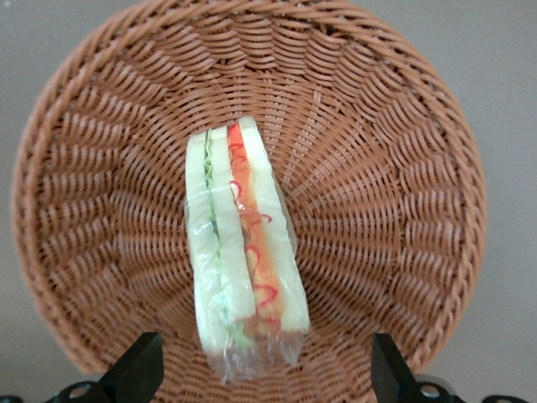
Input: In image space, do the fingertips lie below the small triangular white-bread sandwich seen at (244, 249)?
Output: Yes.
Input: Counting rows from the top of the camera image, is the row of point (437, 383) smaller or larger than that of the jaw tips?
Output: The row number is larger for point (437, 383).
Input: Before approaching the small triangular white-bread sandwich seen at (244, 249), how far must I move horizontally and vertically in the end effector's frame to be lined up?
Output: Shift 0.012 meters left and 0.039 meters up.
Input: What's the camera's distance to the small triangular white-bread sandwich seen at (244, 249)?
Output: Depth: 0.169 meters.
